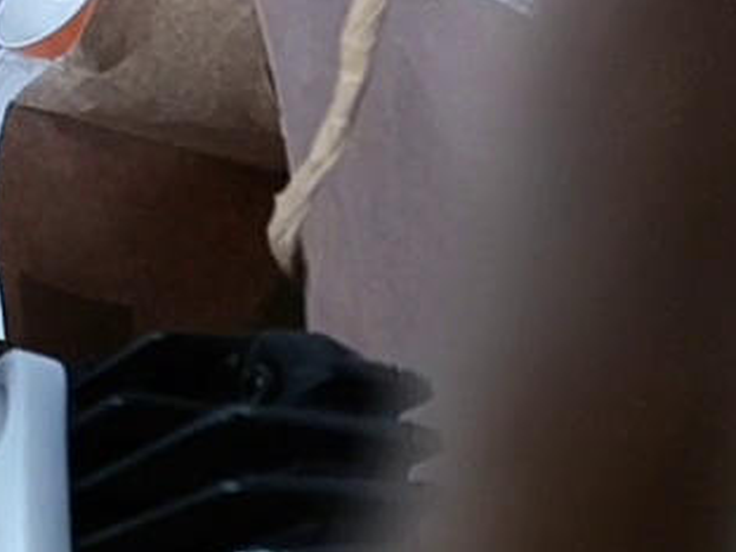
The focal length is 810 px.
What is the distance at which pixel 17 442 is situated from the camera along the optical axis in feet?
0.206

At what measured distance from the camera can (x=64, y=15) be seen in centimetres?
69.2

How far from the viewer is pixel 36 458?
0.062m

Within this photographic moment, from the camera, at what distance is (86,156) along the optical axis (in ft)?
0.609

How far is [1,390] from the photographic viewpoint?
0.217 feet

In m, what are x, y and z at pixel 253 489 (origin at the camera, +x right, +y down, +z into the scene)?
(-0.008, 0.015, 0.054)

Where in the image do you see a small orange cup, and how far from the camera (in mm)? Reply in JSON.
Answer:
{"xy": [50, 1], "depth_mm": 697}

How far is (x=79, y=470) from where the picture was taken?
6.5cm

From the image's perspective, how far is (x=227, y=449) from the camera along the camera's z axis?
0.189 ft

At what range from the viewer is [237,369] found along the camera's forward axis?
0.065 m

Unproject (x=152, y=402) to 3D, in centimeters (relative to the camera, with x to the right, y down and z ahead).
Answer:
(-1.7, 1.0, 6.2)
